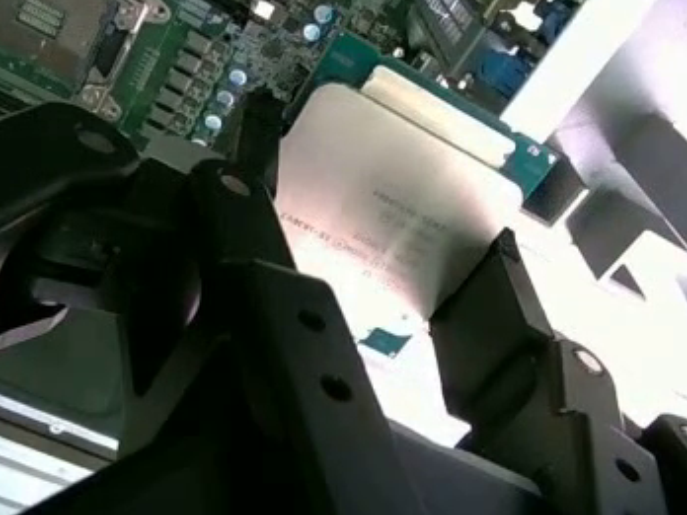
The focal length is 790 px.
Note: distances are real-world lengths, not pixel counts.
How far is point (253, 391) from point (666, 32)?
372 millimetres

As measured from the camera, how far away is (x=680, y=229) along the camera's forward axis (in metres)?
0.361

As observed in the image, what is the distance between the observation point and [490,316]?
0.467ft

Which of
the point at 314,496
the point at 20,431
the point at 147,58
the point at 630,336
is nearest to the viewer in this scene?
the point at 314,496

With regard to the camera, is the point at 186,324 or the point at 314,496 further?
the point at 186,324

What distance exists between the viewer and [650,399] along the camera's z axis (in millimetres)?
542

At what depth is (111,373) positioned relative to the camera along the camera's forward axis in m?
0.294

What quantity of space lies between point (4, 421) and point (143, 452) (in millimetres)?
218

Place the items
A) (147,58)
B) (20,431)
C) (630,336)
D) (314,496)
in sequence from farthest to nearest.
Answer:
1. (630,336)
2. (147,58)
3. (20,431)
4. (314,496)

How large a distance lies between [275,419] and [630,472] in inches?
1.95

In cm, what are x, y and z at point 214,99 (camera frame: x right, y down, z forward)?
(-6.3, -7.7, 37.6)

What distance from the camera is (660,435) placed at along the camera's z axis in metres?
0.120

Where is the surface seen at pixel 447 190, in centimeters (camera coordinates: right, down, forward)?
(2.0, -1.3, 15.1)

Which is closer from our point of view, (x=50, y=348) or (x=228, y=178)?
(x=228, y=178)

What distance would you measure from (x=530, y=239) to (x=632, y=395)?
0.509ft

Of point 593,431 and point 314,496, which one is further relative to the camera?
point 593,431

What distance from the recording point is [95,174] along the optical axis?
103 millimetres

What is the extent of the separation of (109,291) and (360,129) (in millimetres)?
61

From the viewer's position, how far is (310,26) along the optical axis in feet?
1.170

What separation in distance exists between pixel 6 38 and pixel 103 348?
159 mm

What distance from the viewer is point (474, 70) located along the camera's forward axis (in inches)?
10.49

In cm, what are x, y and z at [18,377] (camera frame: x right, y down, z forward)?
(-11.5, 4.3, 27.0)

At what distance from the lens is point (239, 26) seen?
35.9cm
